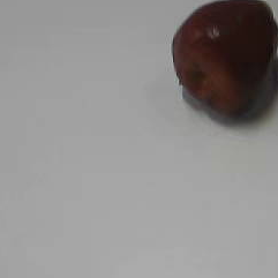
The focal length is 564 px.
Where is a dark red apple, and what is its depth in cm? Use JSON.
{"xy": [227, 53], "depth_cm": 37.4}
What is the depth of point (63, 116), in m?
0.436
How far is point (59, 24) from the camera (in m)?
0.483
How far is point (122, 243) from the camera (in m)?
0.380
